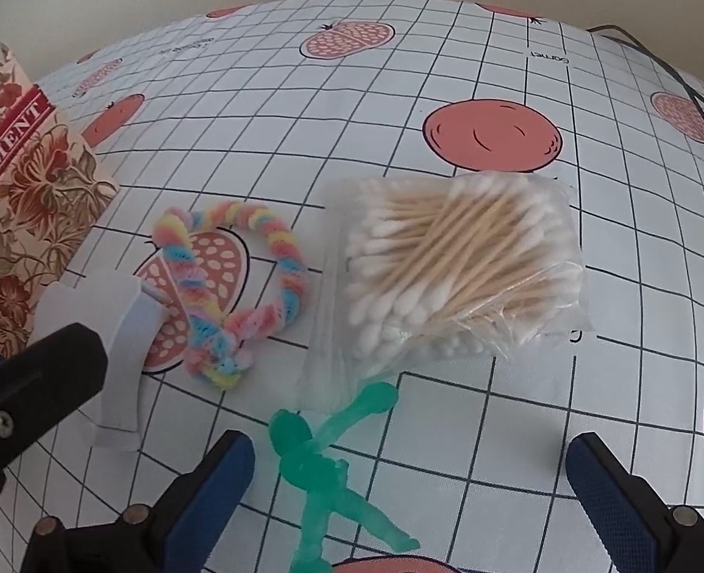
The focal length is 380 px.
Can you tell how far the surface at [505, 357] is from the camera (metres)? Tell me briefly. Looks like 0.111m.
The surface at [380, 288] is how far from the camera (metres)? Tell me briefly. It's 0.104m away.
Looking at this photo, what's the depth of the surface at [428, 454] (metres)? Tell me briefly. About 0.107m.
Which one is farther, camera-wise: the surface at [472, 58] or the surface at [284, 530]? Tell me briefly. Probably the surface at [472, 58].
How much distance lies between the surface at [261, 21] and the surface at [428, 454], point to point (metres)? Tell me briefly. I'd say 0.364m.
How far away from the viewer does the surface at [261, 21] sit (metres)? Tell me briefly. 0.278m or so.
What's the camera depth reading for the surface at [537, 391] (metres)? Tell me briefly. Estimated at 0.110m.
